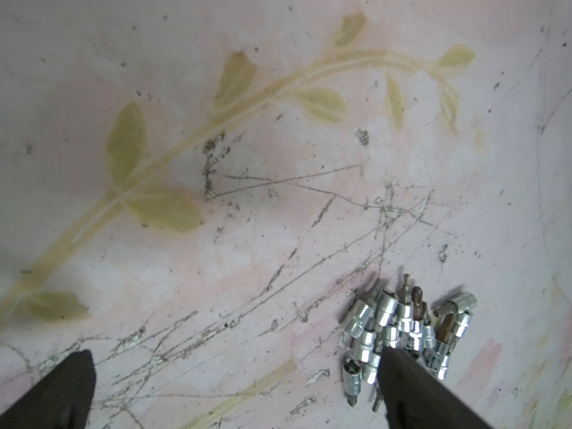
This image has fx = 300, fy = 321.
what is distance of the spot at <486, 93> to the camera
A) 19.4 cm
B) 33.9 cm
A
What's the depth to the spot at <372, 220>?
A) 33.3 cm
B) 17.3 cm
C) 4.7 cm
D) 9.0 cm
B
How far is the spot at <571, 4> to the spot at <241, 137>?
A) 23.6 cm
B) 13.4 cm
A
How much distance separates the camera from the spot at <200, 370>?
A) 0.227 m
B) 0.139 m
B
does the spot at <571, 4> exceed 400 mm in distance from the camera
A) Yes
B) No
B
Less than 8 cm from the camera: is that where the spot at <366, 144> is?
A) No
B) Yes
A
